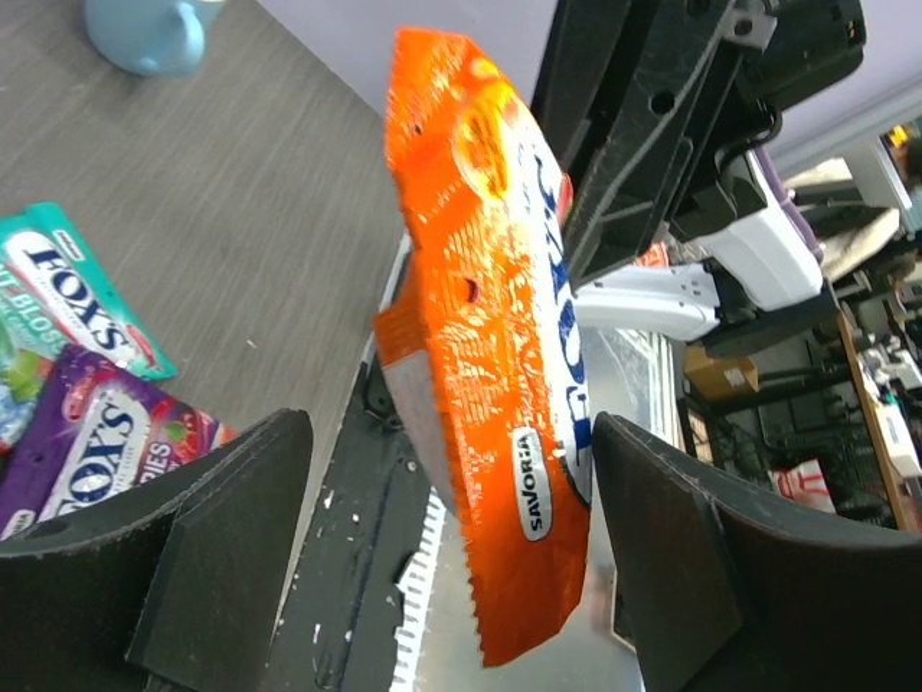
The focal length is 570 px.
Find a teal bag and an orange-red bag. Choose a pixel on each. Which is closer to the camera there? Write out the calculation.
Teal bag: at (59, 299), depth ~ 33.0 cm
Orange-red bag: at (479, 338), depth ~ 11.6 cm
Compare the depths: 11.6 < 33.0
Closer: orange-red bag
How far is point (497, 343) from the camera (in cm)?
11.8
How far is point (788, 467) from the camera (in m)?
3.326
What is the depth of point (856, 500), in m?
2.855
